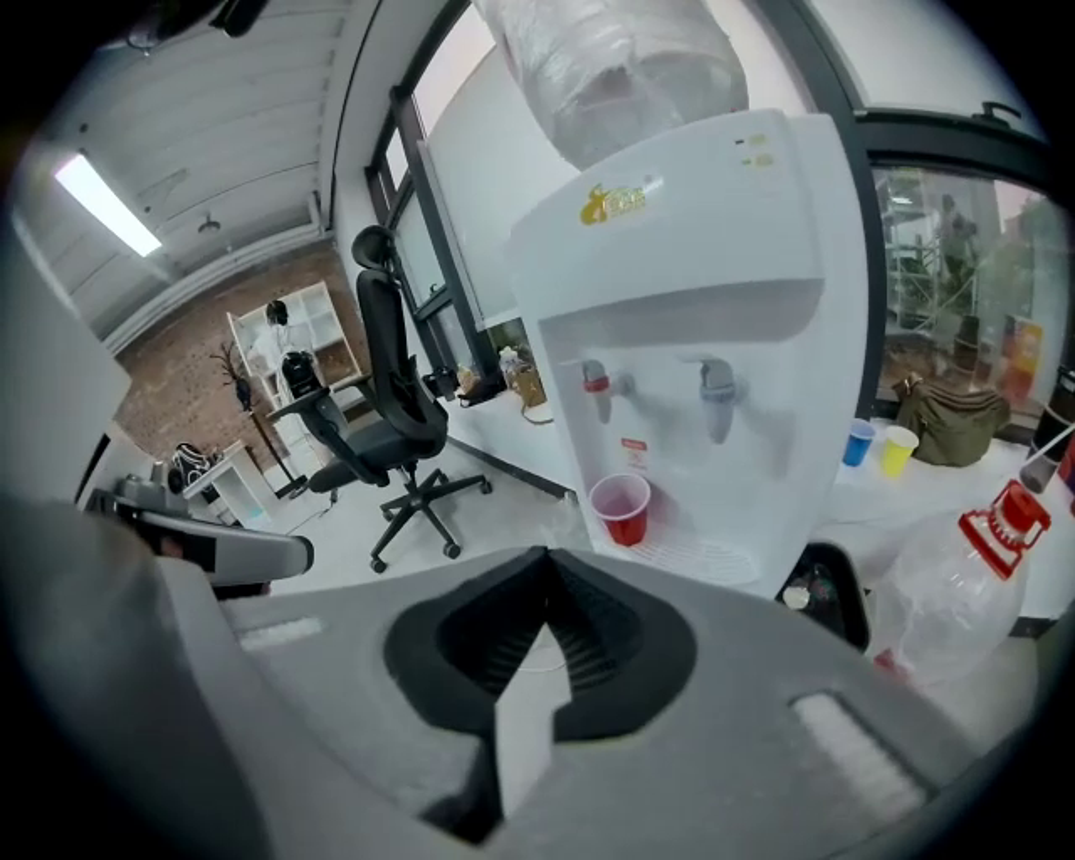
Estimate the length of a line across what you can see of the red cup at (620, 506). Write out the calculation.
Physical size ~ 9.2 cm
Endpoints: (620, 474), (620, 545)
Size in pixels = 545 - 474 = 71 px
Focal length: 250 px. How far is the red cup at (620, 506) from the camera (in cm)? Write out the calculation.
Depth = focal length * physical size / size in pixels = 250 * 9.2 / 71 = 32.4 cm
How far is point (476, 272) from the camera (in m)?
1.290
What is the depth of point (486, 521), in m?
1.093
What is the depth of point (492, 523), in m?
1.070
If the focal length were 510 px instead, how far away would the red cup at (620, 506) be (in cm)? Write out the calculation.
Depth = focal length * physical size / size in pixels = 510 * 9.2 / 71 = 66.1 cm
